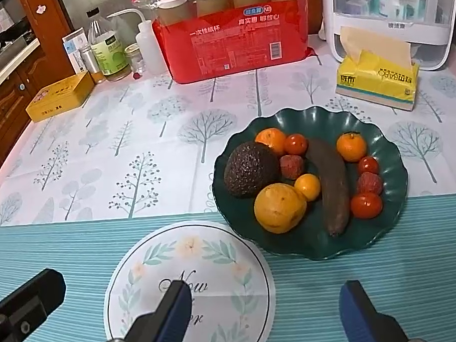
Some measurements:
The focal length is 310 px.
The longer of the big round yellow-orange fruit seen at 279,208 and the dark green scalloped plate seen at 309,240 in real life is the dark green scalloped plate.
Looking at the image, the avocado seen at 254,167 is positioned relative to the dark green scalloped plate seen at 309,240 in this vertical direction: up.
For the dark green scalloped plate seen at 309,240 to be centred across the width of the image, it must move to the left.
Measured along the camera's axes, the move that sends the dark green scalloped plate seen at 309,240 to where the big round yellow-orange fruit seen at 279,208 is comes to 0.034 meters to the left, 0.035 meters up and 0.019 meters back.
